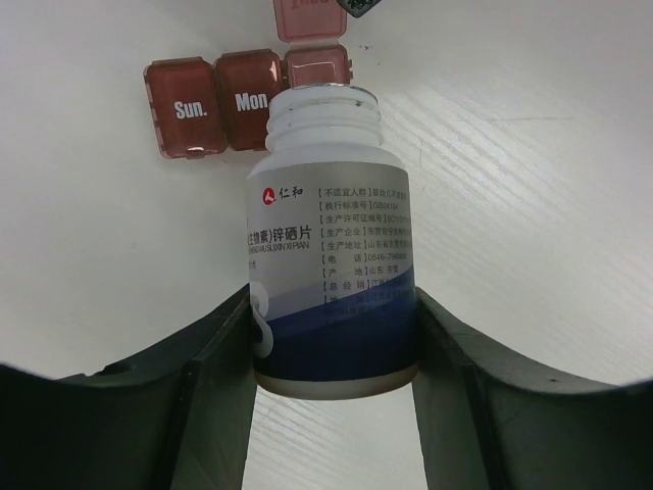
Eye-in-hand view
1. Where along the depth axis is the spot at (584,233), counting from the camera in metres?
The depth is 0.206 m.
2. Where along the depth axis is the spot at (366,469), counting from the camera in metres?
The depth is 0.211 m.
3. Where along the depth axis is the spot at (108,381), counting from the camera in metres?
The depth is 0.062 m.
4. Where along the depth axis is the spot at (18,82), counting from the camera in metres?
The depth is 0.186 m.
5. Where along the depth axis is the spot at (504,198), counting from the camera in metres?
The depth is 0.203 m.
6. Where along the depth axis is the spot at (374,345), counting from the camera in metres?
The depth is 0.101 m.
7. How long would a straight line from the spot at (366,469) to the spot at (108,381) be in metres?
Around 0.186 m, point to point.
